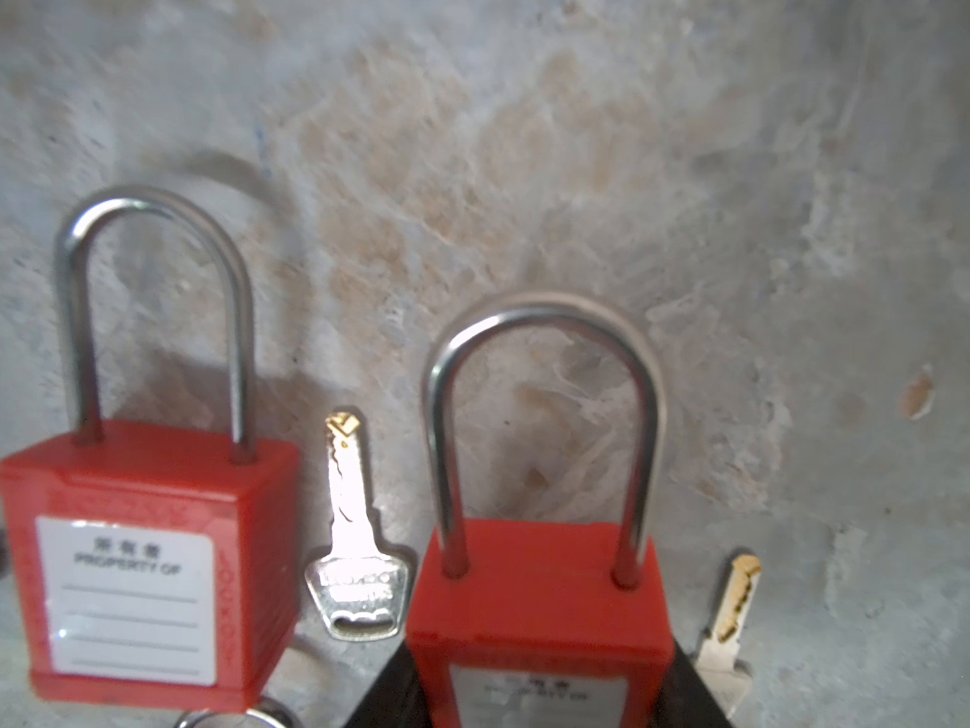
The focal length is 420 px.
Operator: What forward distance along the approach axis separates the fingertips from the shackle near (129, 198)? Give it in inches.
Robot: about 0.6 inches
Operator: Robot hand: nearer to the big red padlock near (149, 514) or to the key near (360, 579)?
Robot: the key
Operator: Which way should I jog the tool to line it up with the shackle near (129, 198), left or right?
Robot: left
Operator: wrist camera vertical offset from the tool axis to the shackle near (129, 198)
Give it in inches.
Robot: up: 3.2 inches
